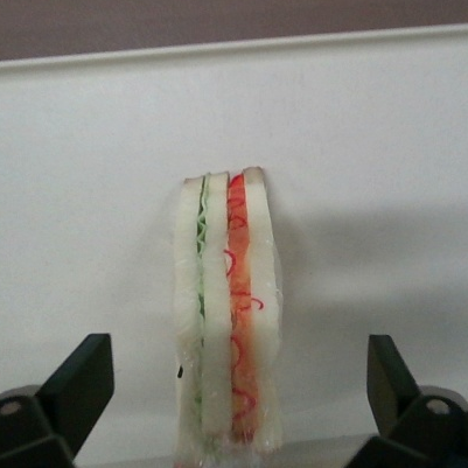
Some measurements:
The approach-axis offset between the TCP and the tray at 426,146 is 12 cm.
The approach-axis offset between the TCP and the sandwich at 229,309 is 4 cm.
The lateral shift required before the jaws line up with the tray at 426,146 is 10 cm to the right.
According to the wrist camera, the tray at 426,146 sits relative to the claw's center line at 6 cm up.
